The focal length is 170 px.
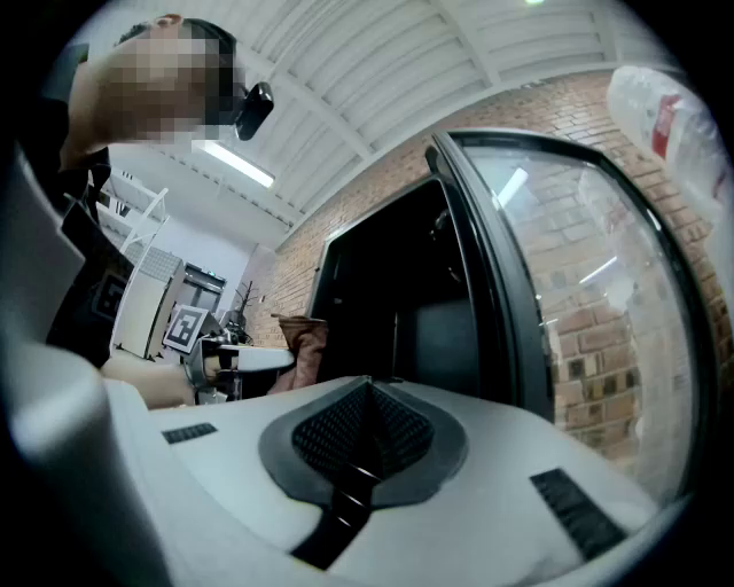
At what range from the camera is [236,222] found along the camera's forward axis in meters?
2.292

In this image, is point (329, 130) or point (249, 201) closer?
point (329, 130)

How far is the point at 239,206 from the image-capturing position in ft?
7.389

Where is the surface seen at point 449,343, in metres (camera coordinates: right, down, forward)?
(0.227, 0.152, 0.448)

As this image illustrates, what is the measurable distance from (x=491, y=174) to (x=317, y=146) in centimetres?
220.7

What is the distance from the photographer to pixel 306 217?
2158 mm

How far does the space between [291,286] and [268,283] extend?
0.975m

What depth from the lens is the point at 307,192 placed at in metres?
2.199

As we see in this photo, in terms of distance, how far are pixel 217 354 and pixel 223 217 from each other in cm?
313.1

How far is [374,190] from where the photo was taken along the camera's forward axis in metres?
1.183

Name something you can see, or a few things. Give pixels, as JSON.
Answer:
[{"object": "cloth", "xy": [301, 350]}, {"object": "glass door", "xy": [574, 299]}]

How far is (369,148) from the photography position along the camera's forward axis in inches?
63.12

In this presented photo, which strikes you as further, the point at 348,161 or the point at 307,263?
the point at 348,161

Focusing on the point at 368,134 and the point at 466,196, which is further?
the point at 368,134

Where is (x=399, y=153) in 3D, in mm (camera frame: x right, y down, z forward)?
(256, -1103, 1172)

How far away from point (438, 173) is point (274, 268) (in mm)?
2544

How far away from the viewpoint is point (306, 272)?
144.6 centimetres

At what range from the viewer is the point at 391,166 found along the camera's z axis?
116.9 cm
